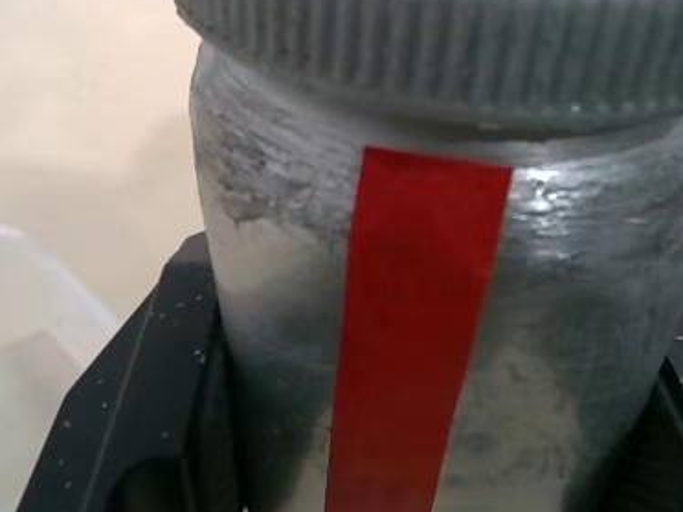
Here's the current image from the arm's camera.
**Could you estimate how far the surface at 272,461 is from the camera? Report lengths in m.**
It's 0.070m away.

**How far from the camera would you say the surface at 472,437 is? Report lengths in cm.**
That's 6.2cm.

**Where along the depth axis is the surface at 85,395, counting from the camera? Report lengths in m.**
The surface at 85,395 sits about 0.065m away.

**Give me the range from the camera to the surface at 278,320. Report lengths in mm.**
I'd estimate 61mm.

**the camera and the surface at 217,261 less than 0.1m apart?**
Yes

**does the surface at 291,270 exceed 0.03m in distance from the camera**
Yes

